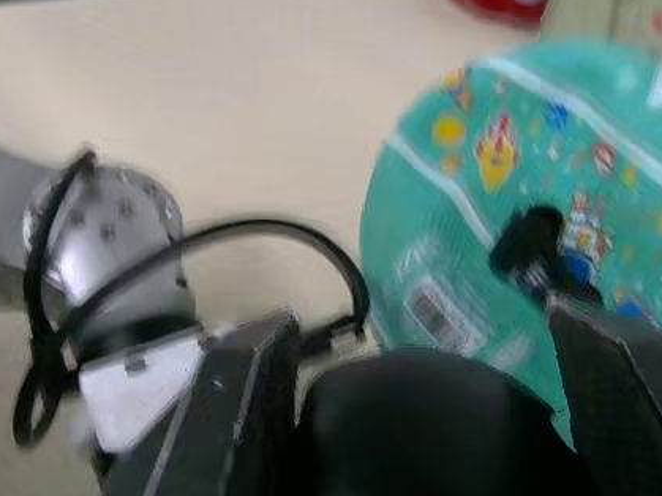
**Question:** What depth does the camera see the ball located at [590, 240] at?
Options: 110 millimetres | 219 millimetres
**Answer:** 219 millimetres

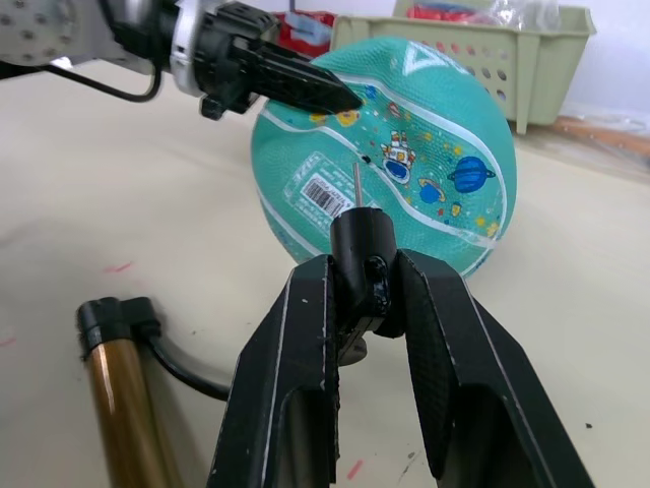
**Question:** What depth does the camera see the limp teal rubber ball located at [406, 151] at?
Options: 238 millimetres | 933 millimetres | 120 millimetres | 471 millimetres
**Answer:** 238 millimetres

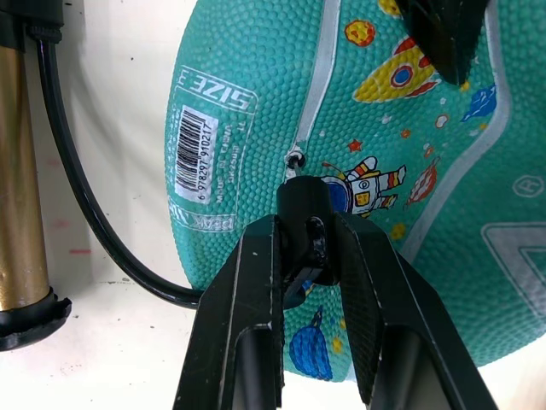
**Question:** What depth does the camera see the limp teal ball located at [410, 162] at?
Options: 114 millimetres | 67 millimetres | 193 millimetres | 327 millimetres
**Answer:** 114 millimetres

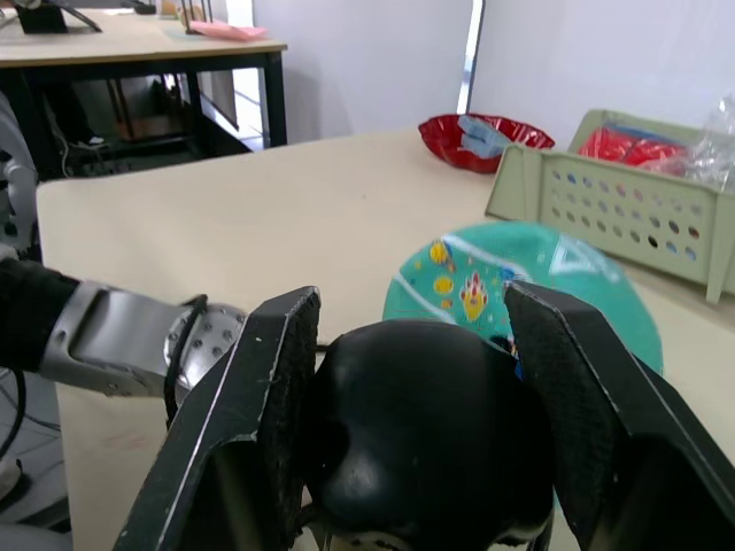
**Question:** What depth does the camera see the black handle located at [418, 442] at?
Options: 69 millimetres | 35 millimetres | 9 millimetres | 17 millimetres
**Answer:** 69 millimetres

